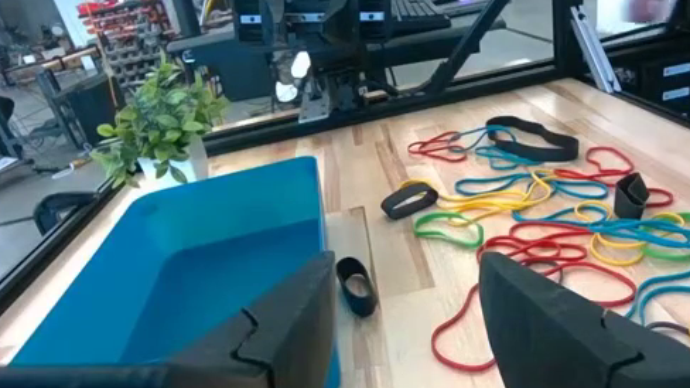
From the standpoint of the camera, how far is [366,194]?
0.497 m

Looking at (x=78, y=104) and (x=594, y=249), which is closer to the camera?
(x=594, y=249)

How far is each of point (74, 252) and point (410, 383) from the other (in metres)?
0.445

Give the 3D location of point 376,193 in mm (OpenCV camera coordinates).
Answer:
(35, -1, 496)

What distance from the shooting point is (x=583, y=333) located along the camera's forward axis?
0.065 meters

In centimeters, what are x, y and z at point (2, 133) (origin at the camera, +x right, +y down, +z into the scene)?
(-247.6, -43.6, 340.3)

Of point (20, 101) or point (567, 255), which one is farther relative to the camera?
point (20, 101)

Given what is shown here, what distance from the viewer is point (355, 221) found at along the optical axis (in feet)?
1.495

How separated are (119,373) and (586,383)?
0.059 meters

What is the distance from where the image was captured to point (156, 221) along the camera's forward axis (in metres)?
0.459

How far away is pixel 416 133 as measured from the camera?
0.601 m

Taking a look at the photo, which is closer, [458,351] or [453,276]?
[458,351]

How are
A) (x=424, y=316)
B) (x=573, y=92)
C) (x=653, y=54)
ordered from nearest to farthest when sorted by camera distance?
(x=424, y=316), (x=573, y=92), (x=653, y=54)

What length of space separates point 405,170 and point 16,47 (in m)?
3.897

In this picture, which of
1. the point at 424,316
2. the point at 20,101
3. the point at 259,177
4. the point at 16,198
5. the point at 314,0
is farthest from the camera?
the point at 20,101

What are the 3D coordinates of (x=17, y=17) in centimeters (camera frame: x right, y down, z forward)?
(-230.4, -124.3, 330.6)

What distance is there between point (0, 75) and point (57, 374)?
4291 mm

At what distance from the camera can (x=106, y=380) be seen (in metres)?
0.035

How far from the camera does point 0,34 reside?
3.344 meters

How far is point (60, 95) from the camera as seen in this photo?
10.208 ft

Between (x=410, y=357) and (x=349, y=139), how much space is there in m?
0.370

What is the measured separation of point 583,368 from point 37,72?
12.862 feet

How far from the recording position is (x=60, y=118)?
3183 mm
